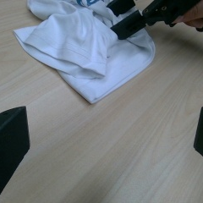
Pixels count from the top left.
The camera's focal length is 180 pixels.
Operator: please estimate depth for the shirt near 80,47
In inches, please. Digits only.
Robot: 8.3
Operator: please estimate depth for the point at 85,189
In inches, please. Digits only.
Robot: 5.6
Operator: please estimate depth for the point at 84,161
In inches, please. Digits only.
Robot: 6.1
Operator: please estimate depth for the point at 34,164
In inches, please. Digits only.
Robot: 5.7
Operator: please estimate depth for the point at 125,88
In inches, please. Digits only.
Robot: 8.5
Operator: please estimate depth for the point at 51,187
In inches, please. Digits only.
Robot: 5.4
